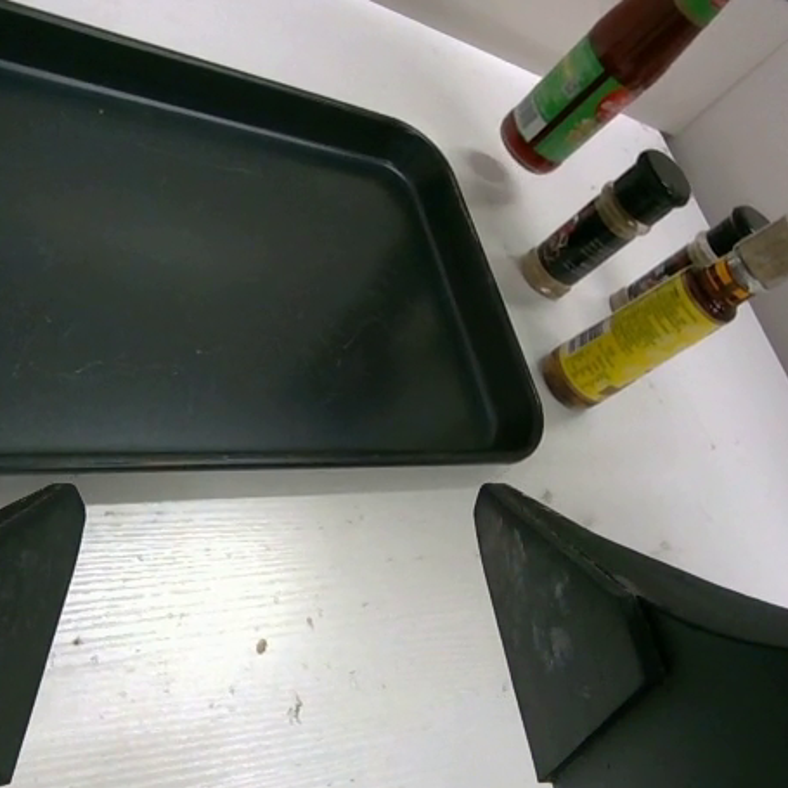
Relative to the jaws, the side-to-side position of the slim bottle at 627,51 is 0.196m to the right.
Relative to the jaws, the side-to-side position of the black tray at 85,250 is 0.092m to the left.
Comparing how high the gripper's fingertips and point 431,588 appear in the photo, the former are higher.
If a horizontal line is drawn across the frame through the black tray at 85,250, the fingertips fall below it.
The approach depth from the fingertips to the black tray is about 0.174m.
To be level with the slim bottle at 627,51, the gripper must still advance 0.332m.
